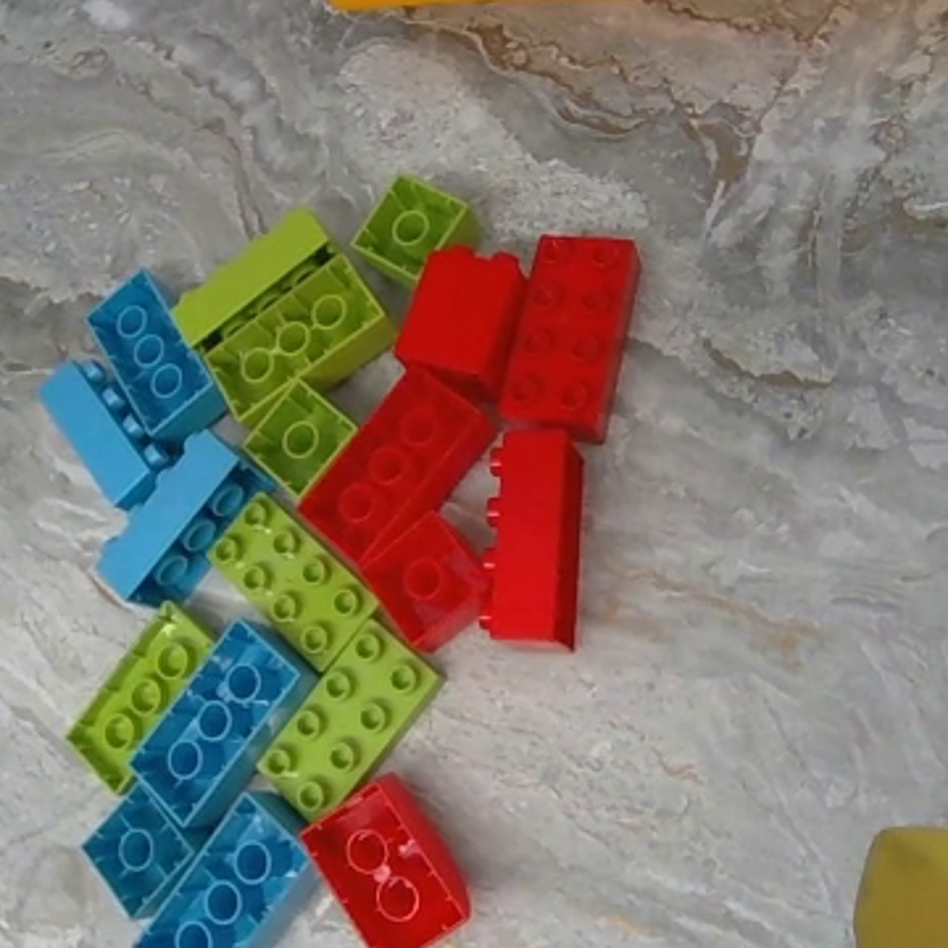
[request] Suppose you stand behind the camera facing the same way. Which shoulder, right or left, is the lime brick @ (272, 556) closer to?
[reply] Left
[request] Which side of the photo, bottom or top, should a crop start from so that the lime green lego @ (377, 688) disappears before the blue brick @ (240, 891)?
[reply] Top
